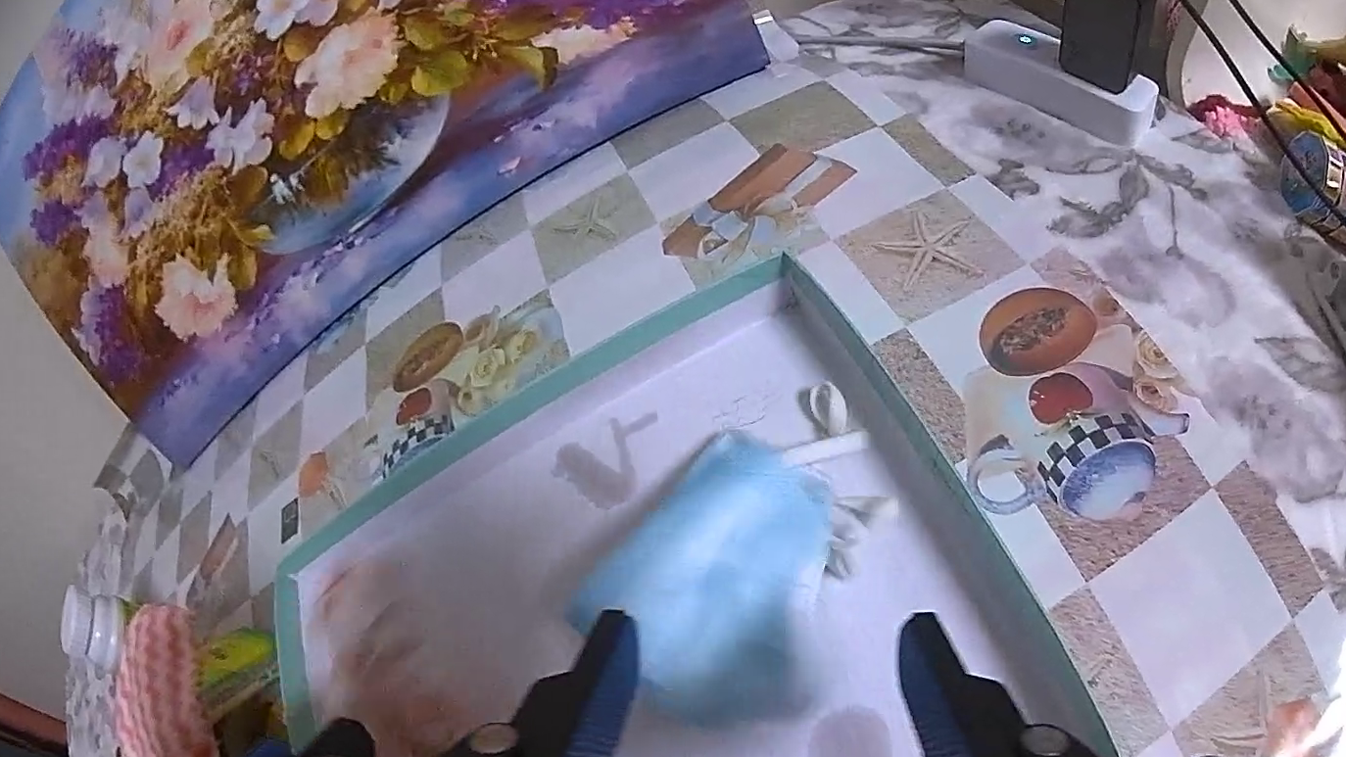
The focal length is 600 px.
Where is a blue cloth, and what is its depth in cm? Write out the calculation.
Position in the image: (710, 577)
Edges: (644, 697), (828, 494)
Apparent span = sqrt((828 - 644)^2 + (697 - 494)^2) = 274 px
Real span: about 9.4 cm
Distance = focal length * real span / apparent span = 600 * 9.4 / 274 = 20.6 cm
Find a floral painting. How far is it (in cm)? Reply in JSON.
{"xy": [367, 90], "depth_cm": 25.6}
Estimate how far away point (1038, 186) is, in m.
0.25
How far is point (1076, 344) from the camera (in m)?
0.21
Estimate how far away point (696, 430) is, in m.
0.23
